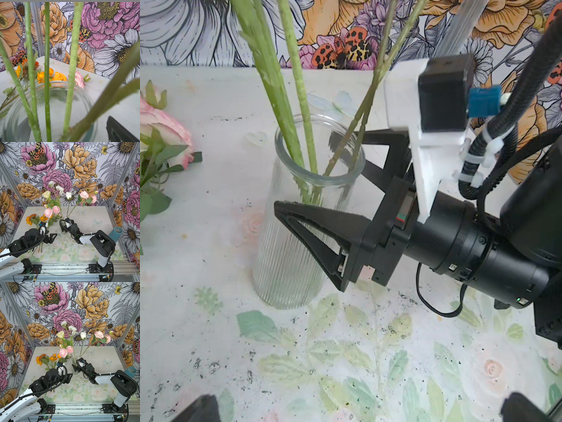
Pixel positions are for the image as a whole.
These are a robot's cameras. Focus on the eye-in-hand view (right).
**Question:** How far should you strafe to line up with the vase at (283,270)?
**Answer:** Left 0.079 m.

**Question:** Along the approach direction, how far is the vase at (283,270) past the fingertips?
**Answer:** About 0.201 m.

